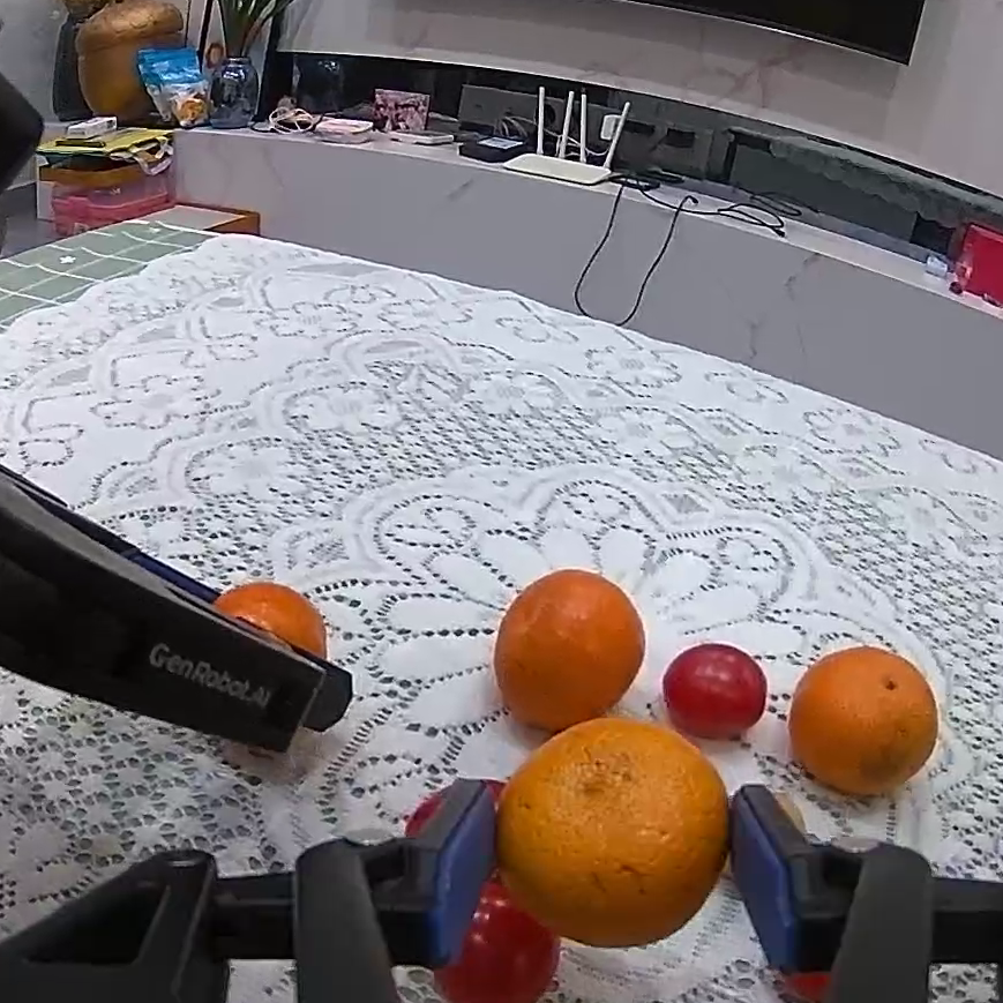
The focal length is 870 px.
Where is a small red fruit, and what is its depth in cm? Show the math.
Position in the image: (715, 688)
Edges: (663, 690), (766, 690)
Size in pixels = 766 - 663 = 103 px
Physical size ≈ 3.2 cm
Distance from the camera = focal length * physical size / size in pixels = 870 * 3.2 / 103 = 27.0 cm
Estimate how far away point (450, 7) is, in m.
1.60
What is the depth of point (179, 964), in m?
0.06
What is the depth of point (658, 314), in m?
1.58
